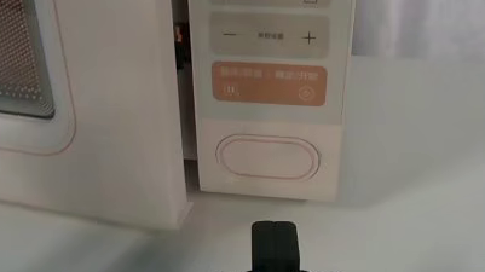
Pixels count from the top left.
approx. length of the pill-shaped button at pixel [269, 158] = 6 cm
